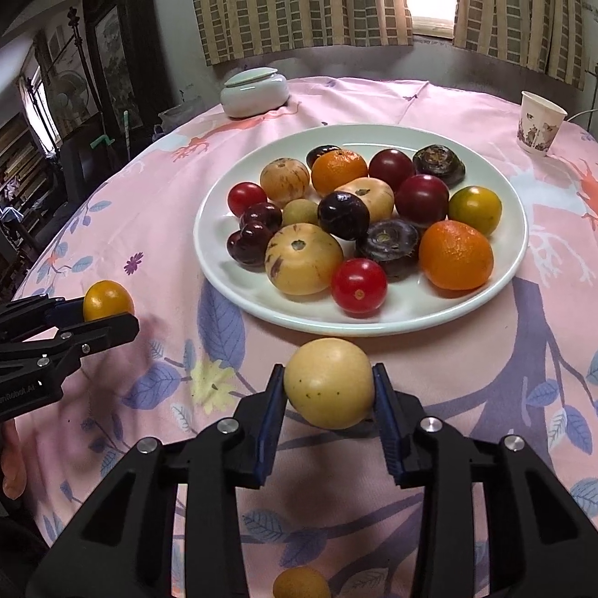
1. With +z pointing forward from the camera, does the small fruit at (328,376) have the greater z coordinate compared with the pale fruit at (302,256)?
No
2. Dragging both straight at the camera, does the small fruit at (328,376) reach it before the pale fruit at (302,256)?
Yes
3. After mirroring the image left-to-right, which would appear higher, the small fruit at (328,376) or the pale fruit at (302,256)?
The pale fruit
4. Would a person facing the camera need to reach to their left to get the white plate at (415,306)?
Yes
